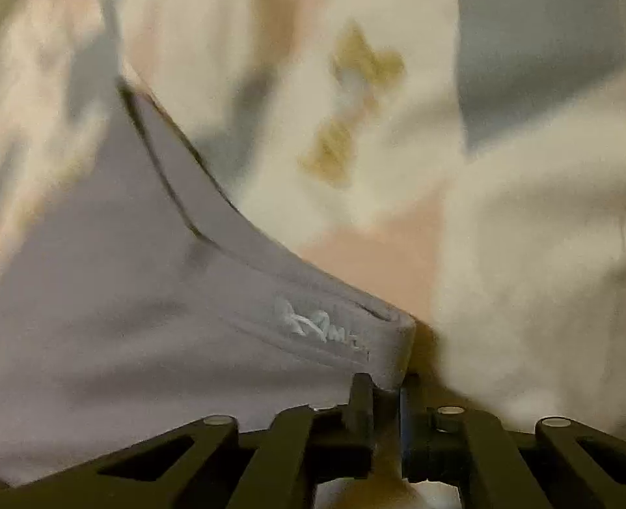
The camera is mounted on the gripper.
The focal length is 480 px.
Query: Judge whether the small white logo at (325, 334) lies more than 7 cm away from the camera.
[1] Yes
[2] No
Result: [1]
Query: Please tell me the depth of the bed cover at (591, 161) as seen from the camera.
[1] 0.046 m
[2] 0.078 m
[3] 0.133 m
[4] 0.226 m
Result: [3]
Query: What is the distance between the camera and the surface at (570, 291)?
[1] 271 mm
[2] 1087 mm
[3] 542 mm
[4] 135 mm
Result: [4]
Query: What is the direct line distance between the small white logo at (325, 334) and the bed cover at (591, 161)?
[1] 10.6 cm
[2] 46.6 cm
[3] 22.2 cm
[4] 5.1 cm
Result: [1]
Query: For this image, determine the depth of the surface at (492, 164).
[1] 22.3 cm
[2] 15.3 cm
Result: [2]
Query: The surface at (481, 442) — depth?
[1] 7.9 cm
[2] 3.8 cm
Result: [1]
